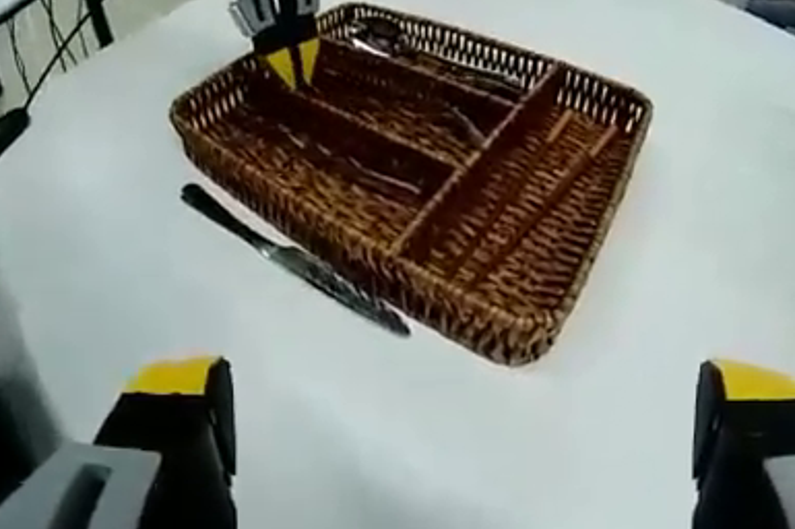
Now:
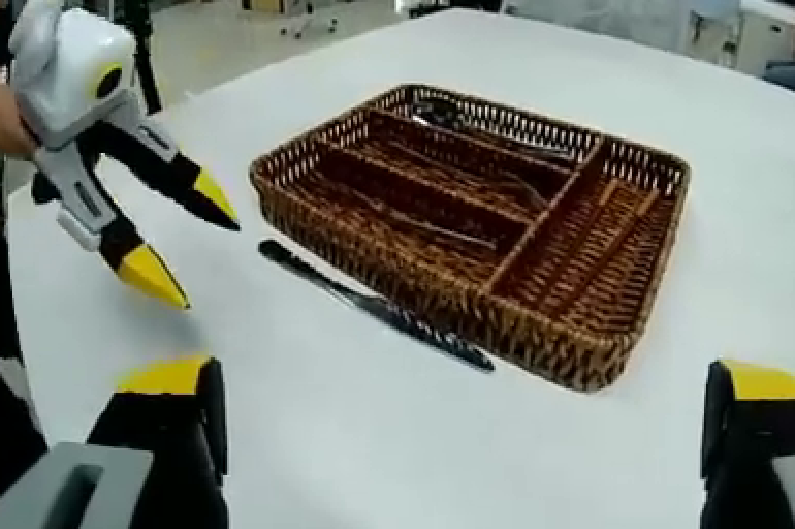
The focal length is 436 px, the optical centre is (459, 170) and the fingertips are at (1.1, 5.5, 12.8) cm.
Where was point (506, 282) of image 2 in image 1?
[428, 233]
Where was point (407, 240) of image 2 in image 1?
[330, 181]
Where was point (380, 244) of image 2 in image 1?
[288, 192]
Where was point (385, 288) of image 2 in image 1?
[300, 237]
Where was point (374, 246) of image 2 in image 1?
[282, 194]
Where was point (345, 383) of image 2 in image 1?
[257, 345]
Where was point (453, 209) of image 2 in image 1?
[377, 147]
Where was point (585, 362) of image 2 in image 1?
[504, 338]
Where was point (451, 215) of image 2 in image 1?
[375, 154]
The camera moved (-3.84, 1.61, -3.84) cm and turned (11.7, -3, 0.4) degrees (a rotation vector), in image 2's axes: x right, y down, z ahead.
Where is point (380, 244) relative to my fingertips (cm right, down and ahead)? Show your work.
Match in image 1: (288, 192)
Lens distortion: too large to triangulate
Depth ≈ 28.9 cm
Right of the camera = (x − centre x) × depth ÷ focal length = (380 − 459) × 28.9 ÷ 436 = -5.2 cm
Down from the camera = (y − centre y) × depth ÷ focal length = (244 − 170) × 28.9 ÷ 436 = 4.9 cm
From the fingertips = (right, down, depth) − fingertips = (-5.2, 4.9, 28.9) − (1.1, 5.5, 12.8) = (-6.3, -0.6, 16.1) cm
Is that point where the fingertips would close? no
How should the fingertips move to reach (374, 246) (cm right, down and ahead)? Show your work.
Match in image 1: (282, 194)
Lens distortion: too large to triangulate
Depth ≈ 29.1 cm
Right of the camera ≈ -5.8 cm
Down from the camera ≈ 5.2 cm
From the fingertips = (right, down, depth) − fingertips = (-5.8, 5.2, 29.1) − (1.1, 5.5, 12.8) = (-6.9, -0.3, 16.3) cm
Is that point where the fingertips would close? no
